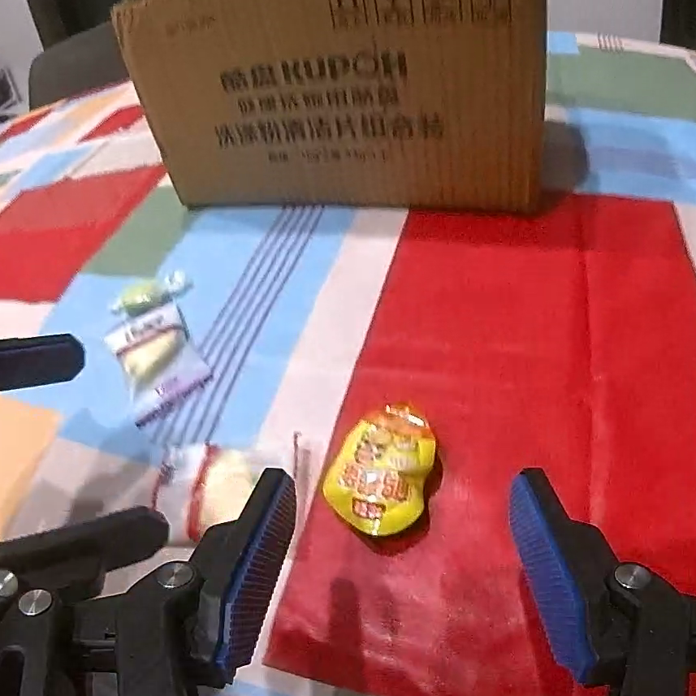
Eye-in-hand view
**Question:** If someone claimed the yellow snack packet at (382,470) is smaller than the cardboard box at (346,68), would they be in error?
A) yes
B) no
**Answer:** B

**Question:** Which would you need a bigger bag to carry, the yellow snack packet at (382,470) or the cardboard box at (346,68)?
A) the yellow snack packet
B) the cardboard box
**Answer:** B

